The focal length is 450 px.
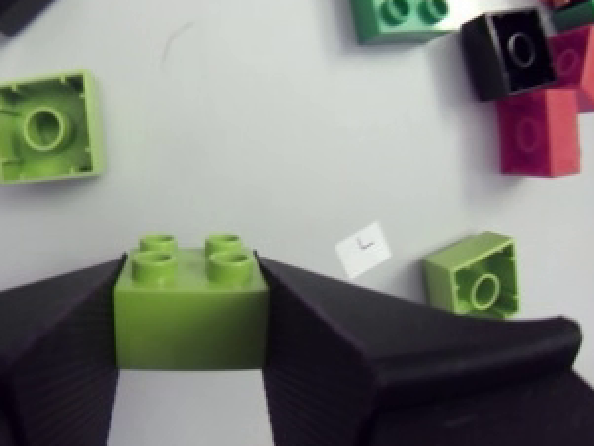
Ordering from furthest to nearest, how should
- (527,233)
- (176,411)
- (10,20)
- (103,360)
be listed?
(527,233), (176,411), (10,20), (103,360)

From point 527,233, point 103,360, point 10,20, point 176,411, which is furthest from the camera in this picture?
point 527,233

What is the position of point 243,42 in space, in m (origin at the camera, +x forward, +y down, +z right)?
(0.143, -0.061, -0.017)

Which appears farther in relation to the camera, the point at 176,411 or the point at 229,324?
the point at 176,411

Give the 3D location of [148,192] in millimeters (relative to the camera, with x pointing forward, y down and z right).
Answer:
(143, -10, -49)

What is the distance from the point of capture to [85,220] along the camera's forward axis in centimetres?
13.9

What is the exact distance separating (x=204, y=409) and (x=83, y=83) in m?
0.125

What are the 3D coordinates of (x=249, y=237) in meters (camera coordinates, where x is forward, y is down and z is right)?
(0.153, 0.005, -0.016)

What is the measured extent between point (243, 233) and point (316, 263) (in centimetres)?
2.9

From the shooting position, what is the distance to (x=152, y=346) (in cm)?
9.2

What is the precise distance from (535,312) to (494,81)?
112mm

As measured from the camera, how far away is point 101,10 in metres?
0.129

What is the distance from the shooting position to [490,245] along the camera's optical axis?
0.156 meters

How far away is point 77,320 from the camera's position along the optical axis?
6.3cm

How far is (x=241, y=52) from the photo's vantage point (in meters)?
0.143

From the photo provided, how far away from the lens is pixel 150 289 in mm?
89

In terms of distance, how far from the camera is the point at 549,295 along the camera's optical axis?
19.4 cm

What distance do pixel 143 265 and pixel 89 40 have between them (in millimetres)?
88

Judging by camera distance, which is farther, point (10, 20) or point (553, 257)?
point (553, 257)

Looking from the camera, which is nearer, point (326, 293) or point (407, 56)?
point (326, 293)

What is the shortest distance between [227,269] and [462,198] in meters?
0.113

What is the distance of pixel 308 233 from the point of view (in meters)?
0.158

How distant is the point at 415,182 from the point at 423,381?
0.429 ft
